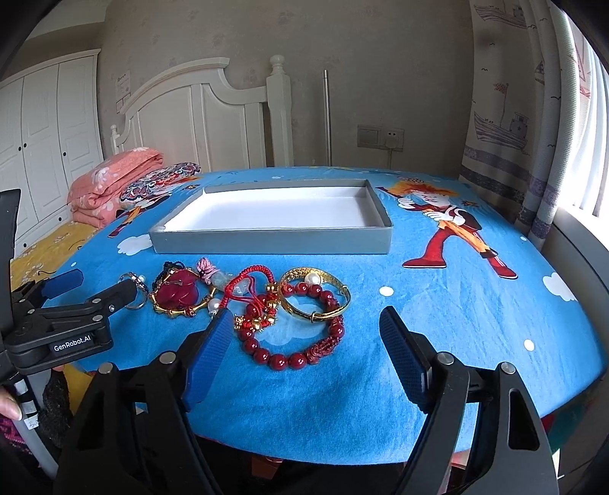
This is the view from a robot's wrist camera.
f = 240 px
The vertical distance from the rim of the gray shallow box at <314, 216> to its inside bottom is 2.8 cm.
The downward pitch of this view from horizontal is 32 deg.
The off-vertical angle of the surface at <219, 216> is 86 deg.
